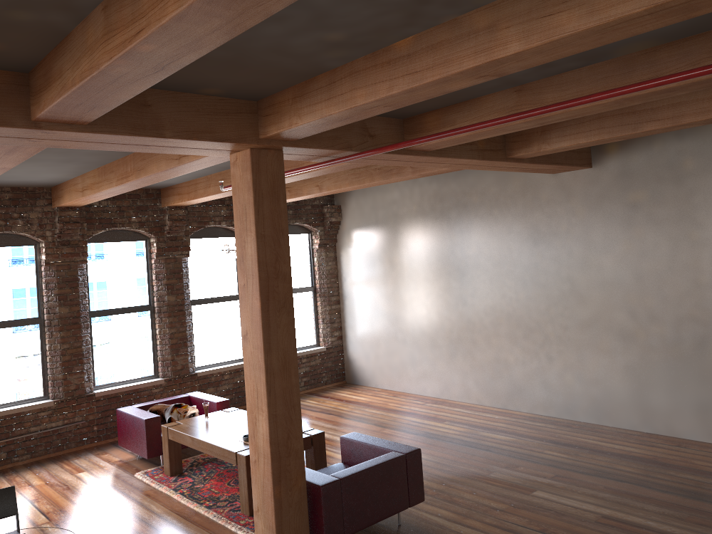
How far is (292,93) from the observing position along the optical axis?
406 centimetres

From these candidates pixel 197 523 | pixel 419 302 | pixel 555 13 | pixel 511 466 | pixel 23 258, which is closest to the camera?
pixel 555 13

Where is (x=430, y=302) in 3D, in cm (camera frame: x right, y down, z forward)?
(113, 53, 960)

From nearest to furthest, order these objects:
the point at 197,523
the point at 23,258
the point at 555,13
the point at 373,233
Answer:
1. the point at 555,13
2. the point at 197,523
3. the point at 23,258
4. the point at 373,233

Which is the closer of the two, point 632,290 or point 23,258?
point 632,290

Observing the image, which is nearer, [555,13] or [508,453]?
[555,13]

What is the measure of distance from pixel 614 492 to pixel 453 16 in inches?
179

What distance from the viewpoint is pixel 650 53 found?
12.4ft

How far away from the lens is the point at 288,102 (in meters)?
4.10

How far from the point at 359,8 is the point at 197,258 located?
287 inches

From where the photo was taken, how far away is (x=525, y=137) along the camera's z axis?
6136 millimetres

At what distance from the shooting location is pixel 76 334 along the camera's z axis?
27.1 ft

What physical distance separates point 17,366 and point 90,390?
949 mm

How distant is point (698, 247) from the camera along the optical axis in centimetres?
667

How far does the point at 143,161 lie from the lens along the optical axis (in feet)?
19.3

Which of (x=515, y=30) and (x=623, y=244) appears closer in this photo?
(x=515, y=30)

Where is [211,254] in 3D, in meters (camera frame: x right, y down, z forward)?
(-2.25, -0.20, 9.79)

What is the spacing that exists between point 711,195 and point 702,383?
1994mm

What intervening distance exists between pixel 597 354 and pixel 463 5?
19.0ft

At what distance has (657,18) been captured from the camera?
2.46 m

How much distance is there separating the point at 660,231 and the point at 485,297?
8.42 feet

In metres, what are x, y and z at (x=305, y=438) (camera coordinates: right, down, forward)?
(-0.48, 1.64, 6.12)

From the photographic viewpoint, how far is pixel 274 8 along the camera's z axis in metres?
2.10
